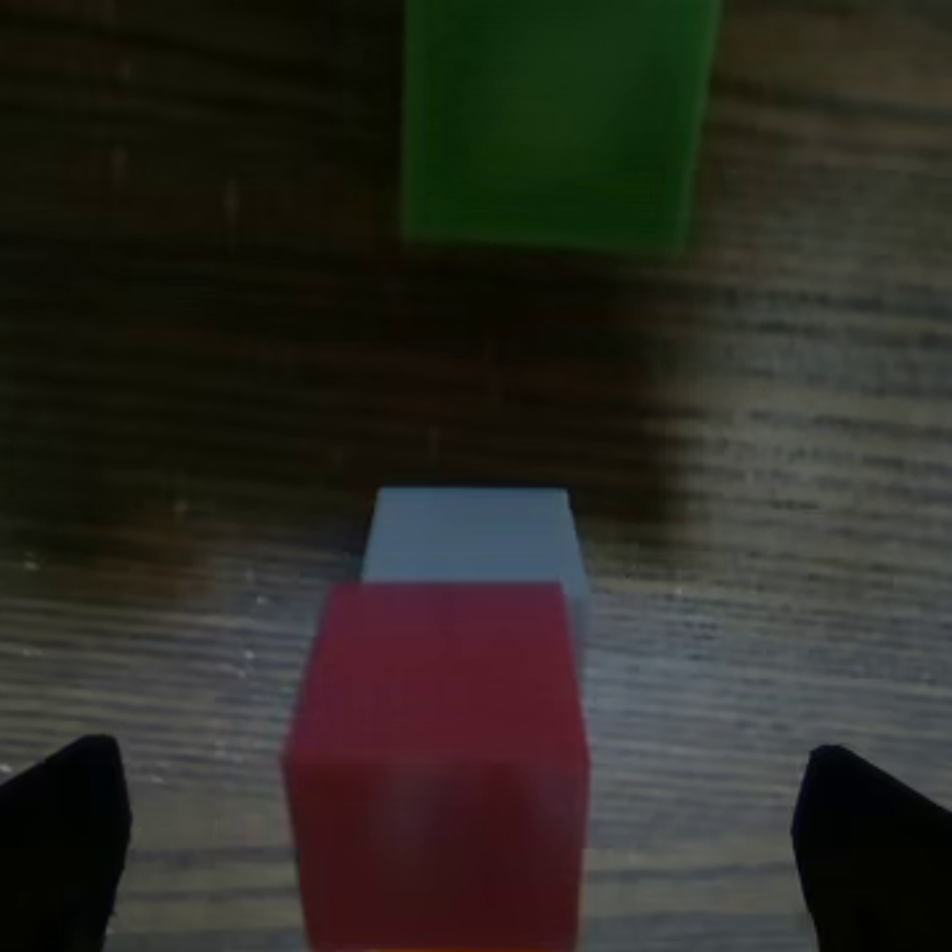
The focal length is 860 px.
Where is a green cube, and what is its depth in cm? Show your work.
Pixel: (555, 120)
Edge pixels: (405, 122), (702, 127)
Span in pixels = sqrt((702 - 405)**2 + (127 - 122)**2) = 297 px
True span ~ 2.5 cm
Depth = focal length * true span / span in pixels = 860 * 2.5 / 297 = 7.2 cm
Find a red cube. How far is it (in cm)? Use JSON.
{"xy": [436, 757], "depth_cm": 7.2}
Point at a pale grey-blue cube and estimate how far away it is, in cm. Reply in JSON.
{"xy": [470, 539], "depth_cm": 10.6}
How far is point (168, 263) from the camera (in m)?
0.106
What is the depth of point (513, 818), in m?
0.074
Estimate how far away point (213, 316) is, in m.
0.109
